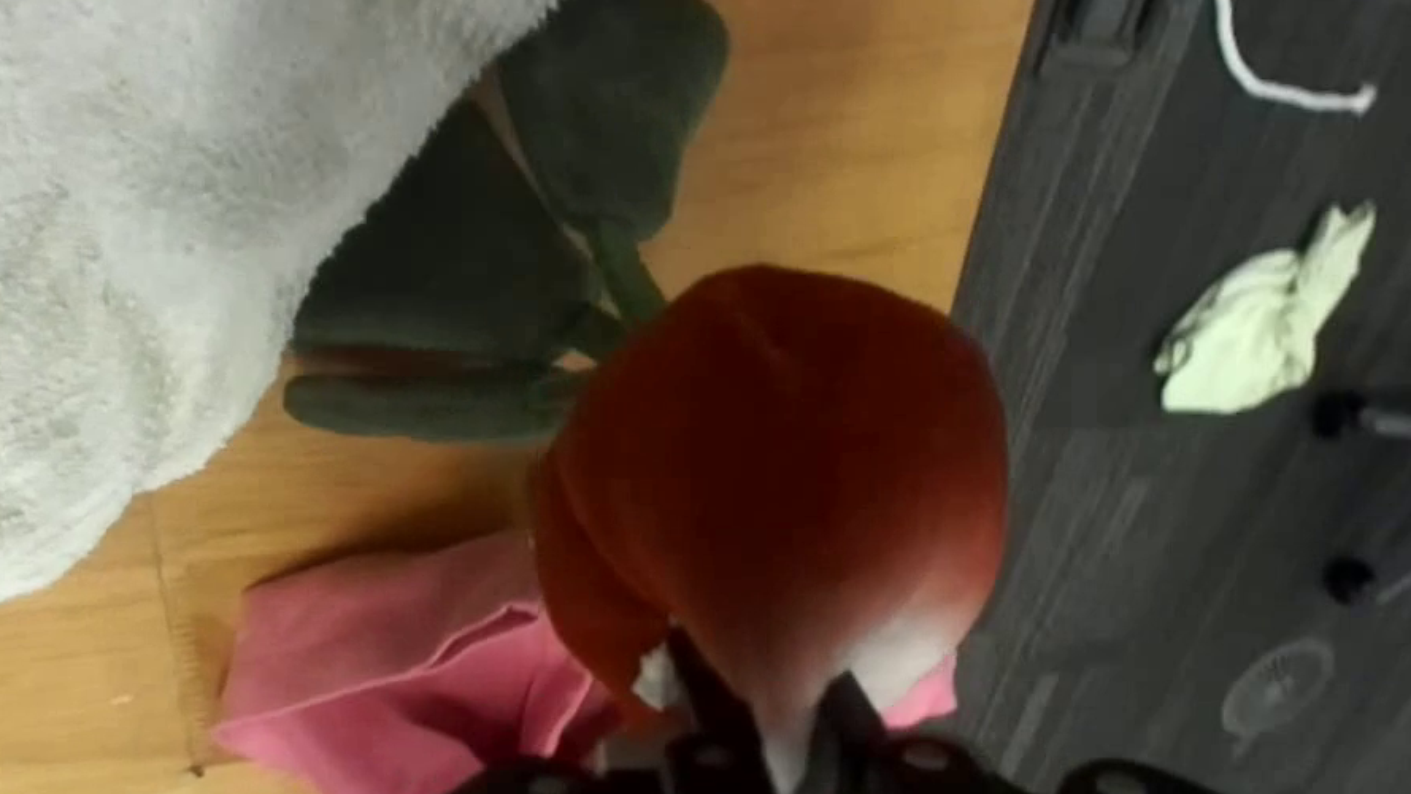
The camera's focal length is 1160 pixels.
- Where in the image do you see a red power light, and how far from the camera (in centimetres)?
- I can't find the red power light in this picture.
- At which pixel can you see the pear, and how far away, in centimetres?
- I can't see the pear here.
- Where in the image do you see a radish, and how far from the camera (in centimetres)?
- (x=792, y=447), 15 cm
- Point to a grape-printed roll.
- This image doesn't seem to have a grape-printed roll in it.
